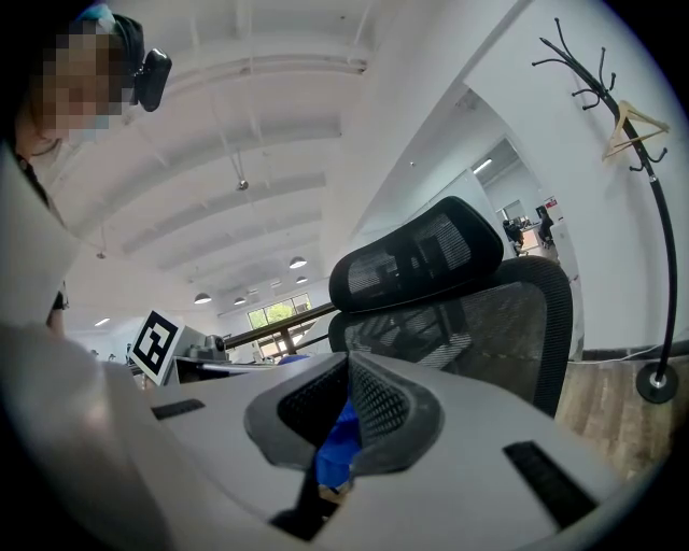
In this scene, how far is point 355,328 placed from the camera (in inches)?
15.96

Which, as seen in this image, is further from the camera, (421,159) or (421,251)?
(421,159)

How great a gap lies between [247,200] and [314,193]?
1638 millimetres

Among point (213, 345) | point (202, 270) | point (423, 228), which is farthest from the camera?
point (202, 270)

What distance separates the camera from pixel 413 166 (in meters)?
2.923

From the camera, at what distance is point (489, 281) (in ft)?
0.728

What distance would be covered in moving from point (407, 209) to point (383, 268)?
4.470 meters

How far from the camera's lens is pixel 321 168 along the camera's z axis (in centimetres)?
318.7

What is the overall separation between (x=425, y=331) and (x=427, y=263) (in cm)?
13.5

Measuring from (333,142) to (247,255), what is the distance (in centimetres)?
418.4

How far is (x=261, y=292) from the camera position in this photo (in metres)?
6.335

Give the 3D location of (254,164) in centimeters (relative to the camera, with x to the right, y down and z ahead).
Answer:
(-170.6, -197.9, 236.3)

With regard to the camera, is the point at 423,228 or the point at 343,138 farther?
the point at 343,138

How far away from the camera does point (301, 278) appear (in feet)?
21.227

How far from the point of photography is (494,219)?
2243 mm

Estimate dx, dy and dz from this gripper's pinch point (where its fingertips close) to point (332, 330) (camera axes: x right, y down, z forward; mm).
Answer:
(-43, 108, 343)

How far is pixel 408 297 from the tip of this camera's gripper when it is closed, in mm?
240

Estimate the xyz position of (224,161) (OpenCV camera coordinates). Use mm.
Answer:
(-2150, -1932, 2067)

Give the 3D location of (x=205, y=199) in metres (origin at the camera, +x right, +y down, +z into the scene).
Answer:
(-2.986, -1.545, 2.548)

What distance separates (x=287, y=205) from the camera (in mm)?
3795

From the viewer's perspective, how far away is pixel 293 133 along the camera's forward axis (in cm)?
204.6

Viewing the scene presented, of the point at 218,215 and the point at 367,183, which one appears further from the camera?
the point at 218,215

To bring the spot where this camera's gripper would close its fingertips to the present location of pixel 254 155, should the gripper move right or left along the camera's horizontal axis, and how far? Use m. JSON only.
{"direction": "left", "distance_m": 1.606}

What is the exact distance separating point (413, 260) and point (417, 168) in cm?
377.8

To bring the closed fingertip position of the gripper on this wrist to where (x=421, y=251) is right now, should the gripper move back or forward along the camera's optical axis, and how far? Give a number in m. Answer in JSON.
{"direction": "forward", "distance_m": 0.186}

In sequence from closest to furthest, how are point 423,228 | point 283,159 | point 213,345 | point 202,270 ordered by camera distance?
point 213,345, point 423,228, point 283,159, point 202,270

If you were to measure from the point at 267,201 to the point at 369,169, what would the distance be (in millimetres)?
2589
